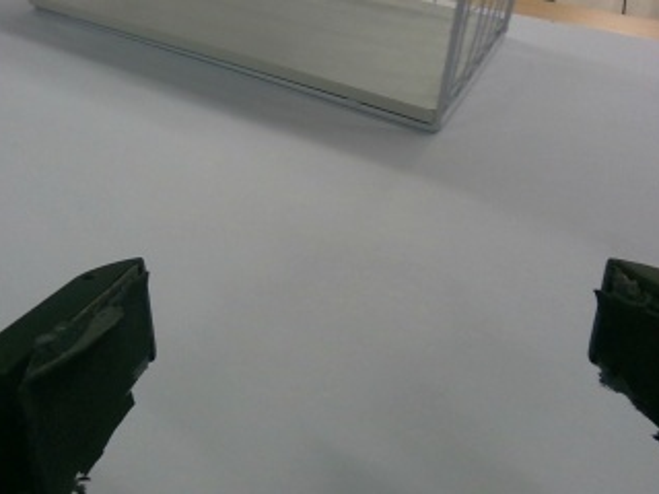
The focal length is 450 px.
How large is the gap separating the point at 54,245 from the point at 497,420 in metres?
0.221

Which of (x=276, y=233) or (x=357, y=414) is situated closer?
(x=357, y=414)

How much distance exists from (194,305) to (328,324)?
0.202 ft

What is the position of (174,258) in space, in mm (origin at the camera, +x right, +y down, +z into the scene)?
(-76, 6, 221)

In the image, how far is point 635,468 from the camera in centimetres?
15.6

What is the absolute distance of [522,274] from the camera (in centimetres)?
21.1

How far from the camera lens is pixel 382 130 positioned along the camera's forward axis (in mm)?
286

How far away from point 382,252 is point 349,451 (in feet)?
0.313

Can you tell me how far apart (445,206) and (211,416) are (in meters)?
0.155

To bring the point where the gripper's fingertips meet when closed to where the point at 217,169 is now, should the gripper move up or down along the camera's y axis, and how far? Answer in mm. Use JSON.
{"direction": "up", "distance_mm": 52}

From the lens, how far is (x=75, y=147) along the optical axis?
27.8 cm

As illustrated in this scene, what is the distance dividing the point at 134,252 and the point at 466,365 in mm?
165

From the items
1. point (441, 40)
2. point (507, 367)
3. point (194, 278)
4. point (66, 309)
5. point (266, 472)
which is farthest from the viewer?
point (441, 40)

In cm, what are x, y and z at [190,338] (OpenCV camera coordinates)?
(-6.0, 3.9, 19.2)

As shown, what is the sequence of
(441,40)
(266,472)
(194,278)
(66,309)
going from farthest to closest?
(441,40) > (194,278) > (266,472) > (66,309)

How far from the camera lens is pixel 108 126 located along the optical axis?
0.292 m

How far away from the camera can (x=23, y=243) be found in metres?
0.227

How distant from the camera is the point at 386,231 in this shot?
0.230 metres

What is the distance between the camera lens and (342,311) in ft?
0.655

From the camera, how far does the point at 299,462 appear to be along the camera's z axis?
15.9cm

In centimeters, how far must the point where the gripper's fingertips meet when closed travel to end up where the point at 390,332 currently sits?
8.7

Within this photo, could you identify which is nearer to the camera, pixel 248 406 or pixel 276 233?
pixel 248 406

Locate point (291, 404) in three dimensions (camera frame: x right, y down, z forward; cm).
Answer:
(-1.5, 6.1, 17.3)

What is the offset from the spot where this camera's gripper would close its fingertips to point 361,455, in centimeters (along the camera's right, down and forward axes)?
(0.2, 6.9, 4.8)

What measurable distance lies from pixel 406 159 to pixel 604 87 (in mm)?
168

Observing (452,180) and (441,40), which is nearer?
(452,180)

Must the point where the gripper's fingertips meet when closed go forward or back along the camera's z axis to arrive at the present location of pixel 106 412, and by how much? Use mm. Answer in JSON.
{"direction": "back", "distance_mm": 42}
